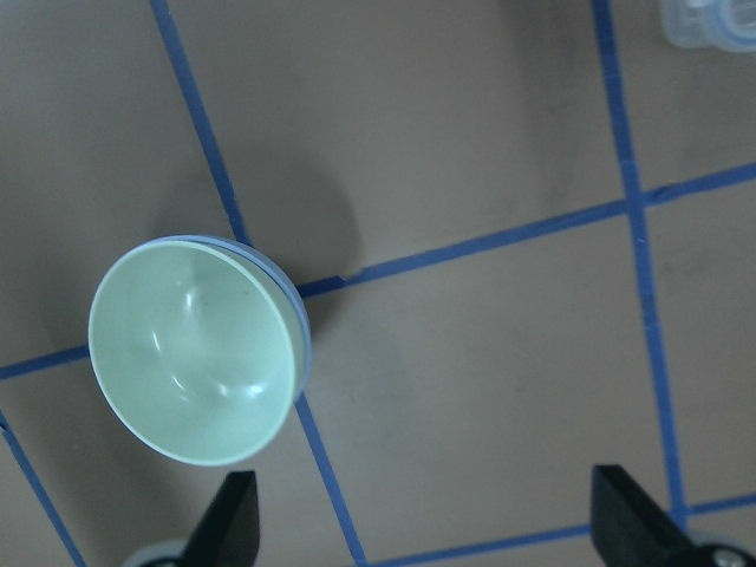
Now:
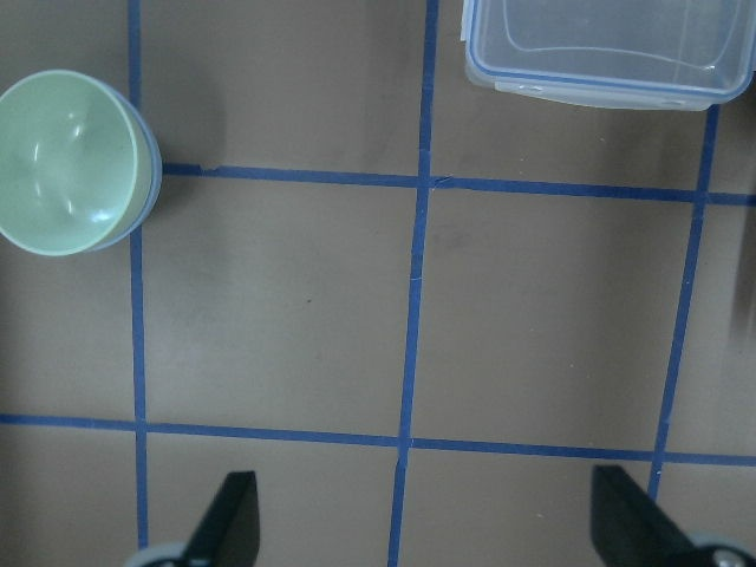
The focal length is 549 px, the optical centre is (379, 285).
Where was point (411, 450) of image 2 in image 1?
[690, 518]
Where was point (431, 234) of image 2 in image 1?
[661, 265]
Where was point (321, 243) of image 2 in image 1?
[516, 320]
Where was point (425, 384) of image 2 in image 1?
[693, 444]
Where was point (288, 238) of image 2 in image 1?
[473, 325]
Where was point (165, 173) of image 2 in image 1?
[304, 298]
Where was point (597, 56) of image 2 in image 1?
out of view
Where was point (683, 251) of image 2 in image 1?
out of view
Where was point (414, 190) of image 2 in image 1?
[623, 218]
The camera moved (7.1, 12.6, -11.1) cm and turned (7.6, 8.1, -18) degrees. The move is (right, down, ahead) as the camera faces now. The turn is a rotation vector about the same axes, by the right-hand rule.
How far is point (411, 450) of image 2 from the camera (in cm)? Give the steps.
Match in image 1: (690, 518)
Lens distortion: small
Without the rotation = (690, 518) rotated by (-7.6, -8.1, 18) degrees = (517, 668)
Shift in y = 668 - 450 = 218 px
Pixels from centre = 668 - 285 = 383 px
Depth = (focal length × move down - pixels from centre × move ahead) / shift = (549 × 12.6 - 383 × (-11.1)) / 218 = (6917.4 - (-4251.3)) / 218 = 11168.7 / 218 = 51.2 cm
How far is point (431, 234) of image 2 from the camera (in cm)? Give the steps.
Match in image 1: (661, 265)
Lens distortion: small
Without the rotation = (661, 265) rotated by (-7.6, -8.1, 18) degrees = (555, 409)
Shift in y = 409 - 234 = 175 px
Pixels from centre = 409 - 285 = 124 px
Depth = (focal length × move down - pixels from centre × move ahead) / shift = (549 × 12.6 - 124 × (-11.1)) / 175 = (6917.4 - (-1376.4)) / 175 = 8293.8 / 175 = 47.4 cm
